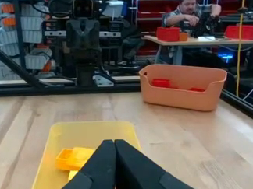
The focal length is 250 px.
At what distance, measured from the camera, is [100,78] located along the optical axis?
789 mm

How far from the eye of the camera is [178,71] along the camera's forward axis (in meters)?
0.726

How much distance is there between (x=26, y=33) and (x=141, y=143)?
253.2 cm

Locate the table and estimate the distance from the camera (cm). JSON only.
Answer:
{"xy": [211, 42], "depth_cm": 254.1}

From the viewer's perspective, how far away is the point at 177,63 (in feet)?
9.436

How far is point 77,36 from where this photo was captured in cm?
51.0

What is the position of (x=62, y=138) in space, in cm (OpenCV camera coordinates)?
(-10.1, 7.1, 38.7)

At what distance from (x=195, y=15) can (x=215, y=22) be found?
0.717 ft

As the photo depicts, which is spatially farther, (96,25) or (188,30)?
(188,30)

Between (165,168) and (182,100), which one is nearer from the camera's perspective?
(165,168)

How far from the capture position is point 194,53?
125.02 inches

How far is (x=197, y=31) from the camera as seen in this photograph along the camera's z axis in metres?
2.727

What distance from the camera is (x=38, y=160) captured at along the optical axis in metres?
0.393

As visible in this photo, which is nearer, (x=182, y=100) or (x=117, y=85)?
(x=182, y=100)

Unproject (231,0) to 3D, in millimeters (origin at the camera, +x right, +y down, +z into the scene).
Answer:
(1741, -1588, 4623)

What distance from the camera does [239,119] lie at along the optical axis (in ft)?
1.947

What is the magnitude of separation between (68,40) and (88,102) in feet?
0.635

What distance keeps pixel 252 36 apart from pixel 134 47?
1.800 m
